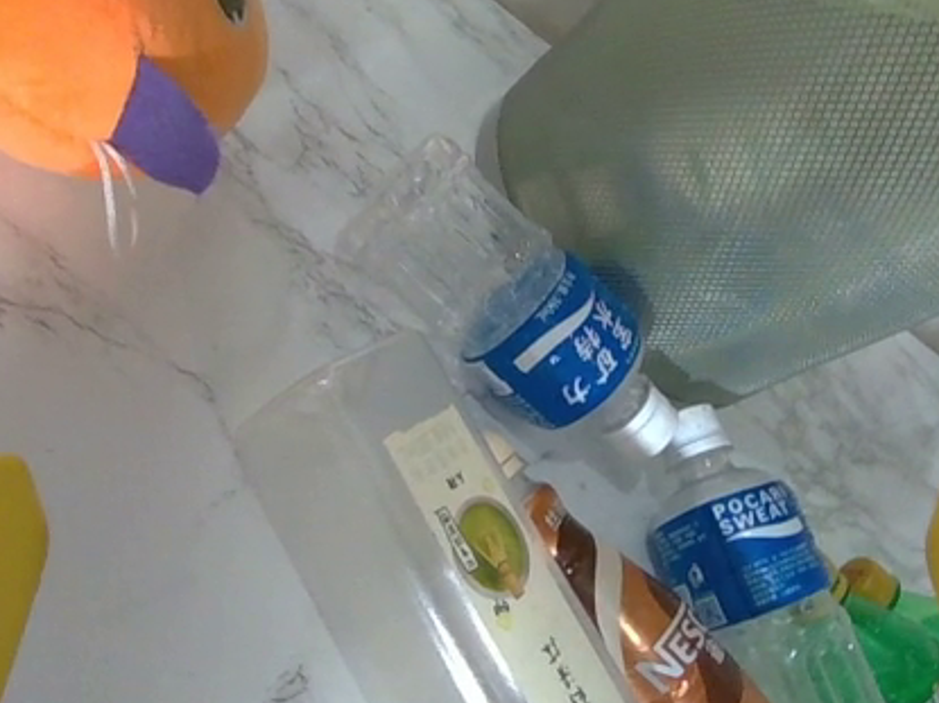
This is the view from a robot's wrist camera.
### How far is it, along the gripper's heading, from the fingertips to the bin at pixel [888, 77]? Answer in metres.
0.229 metres

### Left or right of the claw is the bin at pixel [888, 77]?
right

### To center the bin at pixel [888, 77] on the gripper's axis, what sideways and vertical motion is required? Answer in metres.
right: 0.139 metres, down: 0.032 metres

